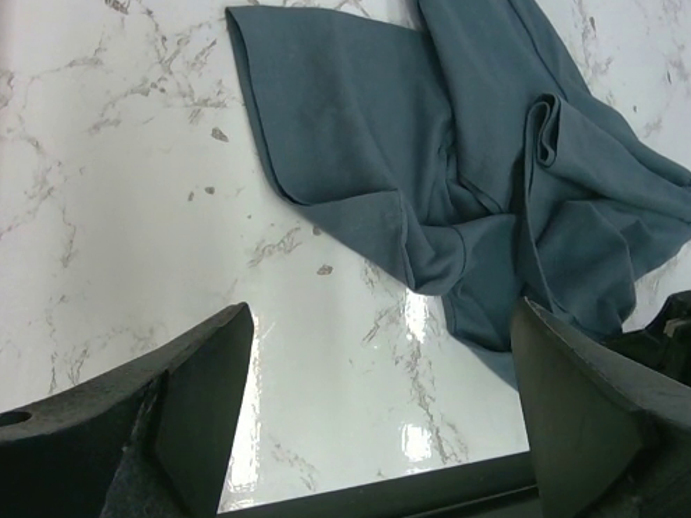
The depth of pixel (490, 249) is 38 centimeters.
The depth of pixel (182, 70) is 32 centimeters.
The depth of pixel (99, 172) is 30 centimeters.
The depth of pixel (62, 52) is 29 centimeters.
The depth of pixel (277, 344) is 34 centimeters.
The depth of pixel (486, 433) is 41 centimeters.
